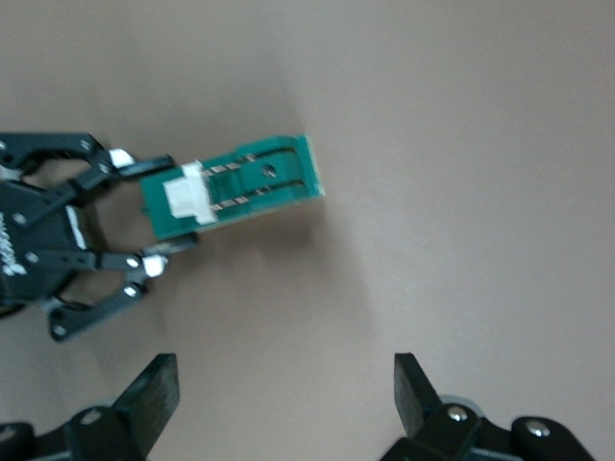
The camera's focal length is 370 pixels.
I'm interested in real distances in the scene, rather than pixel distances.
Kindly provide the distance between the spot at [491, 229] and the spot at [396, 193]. Approximately 3.0 inches
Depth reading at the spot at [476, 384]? Approximately 11.1 inches
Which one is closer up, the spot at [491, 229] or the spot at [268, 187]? The spot at [268, 187]
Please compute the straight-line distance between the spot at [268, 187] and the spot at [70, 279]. Approximately 5.9 inches
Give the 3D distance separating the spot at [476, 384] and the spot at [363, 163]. Approximately 7.5 inches
